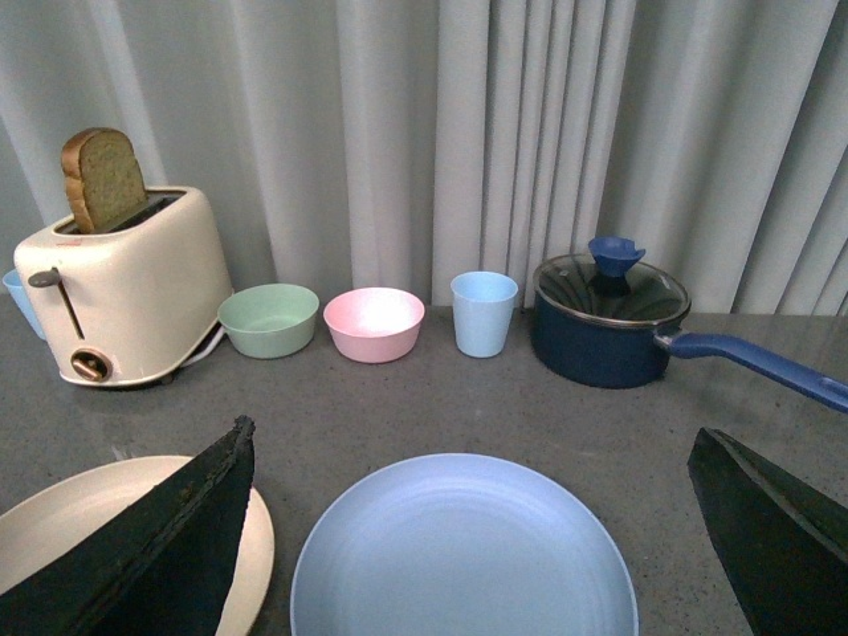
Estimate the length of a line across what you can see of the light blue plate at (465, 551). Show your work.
Real span: about 21.7 cm
Opposite edges: (305, 544), (615, 544)
Span in the image = 615 - 305 = 310 px
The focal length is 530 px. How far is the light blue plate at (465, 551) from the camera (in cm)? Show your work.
Depth = focal length * real span / span in the image = 530 * 21.7 / 310 = 37.1 cm
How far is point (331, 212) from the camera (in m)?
0.687
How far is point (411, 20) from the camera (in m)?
0.559
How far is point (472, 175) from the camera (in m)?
0.621
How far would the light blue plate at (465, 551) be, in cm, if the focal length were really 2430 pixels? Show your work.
Depth = focal length * real span / span in the image = 2430 * 21.7 / 310 = 170.1 cm
